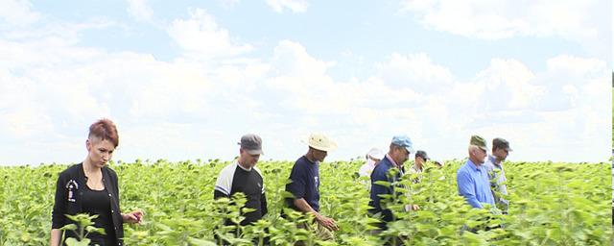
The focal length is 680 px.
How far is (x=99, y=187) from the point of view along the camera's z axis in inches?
166

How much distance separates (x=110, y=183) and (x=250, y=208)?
1.42 m

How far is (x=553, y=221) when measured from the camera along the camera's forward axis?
3941mm

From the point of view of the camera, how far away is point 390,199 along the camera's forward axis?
18.8 feet

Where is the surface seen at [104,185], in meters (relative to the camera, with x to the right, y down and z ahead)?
(-1.28, 0.40, 4.25)

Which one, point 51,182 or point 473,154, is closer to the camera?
point 473,154

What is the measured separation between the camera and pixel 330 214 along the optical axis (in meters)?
6.99

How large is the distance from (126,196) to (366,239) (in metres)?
5.94

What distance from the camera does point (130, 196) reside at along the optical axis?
9500 millimetres

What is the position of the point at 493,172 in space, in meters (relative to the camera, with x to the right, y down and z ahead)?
(1.89, 0.50, 6.85)

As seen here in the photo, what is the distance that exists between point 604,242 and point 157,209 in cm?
427

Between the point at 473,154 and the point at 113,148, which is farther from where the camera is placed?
the point at 473,154

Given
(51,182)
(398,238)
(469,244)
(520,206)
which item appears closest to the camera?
(469,244)

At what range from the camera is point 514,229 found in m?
4.23

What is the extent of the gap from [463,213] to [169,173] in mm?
7481

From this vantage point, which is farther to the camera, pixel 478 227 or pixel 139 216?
pixel 478 227

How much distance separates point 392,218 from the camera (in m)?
5.40

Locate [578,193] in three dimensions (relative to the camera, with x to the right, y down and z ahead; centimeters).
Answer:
(212, 55, 525)

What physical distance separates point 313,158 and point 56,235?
238cm

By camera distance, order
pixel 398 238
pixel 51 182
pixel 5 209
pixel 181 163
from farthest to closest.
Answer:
pixel 181 163 > pixel 51 182 > pixel 5 209 > pixel 398 238

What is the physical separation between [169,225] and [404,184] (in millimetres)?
1880

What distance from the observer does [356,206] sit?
4.87 m

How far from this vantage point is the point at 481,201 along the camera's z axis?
6.08 meters
